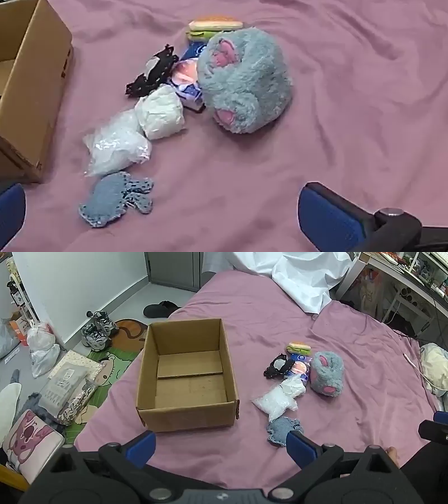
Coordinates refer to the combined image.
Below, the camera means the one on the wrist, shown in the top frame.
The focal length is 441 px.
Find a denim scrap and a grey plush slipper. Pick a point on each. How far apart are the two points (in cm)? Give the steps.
Denim scrap: pixel (116, 197), depth ~ 37.4 cm
Grey plush slipper: pixel (245, 80), depth ~ 36.0 cm
Offset in the image plane ~ 15.0 cm
Depth offset = 37.4 - 36.0 = 1.4 cm
Distance = sqrt(offset in the image plane**2 + depth offset**2) = sqrt(15.0**2 + 1.4**2) = 15.1 cm
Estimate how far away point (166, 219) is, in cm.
35.8
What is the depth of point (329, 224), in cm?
10.7
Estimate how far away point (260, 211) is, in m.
0.336
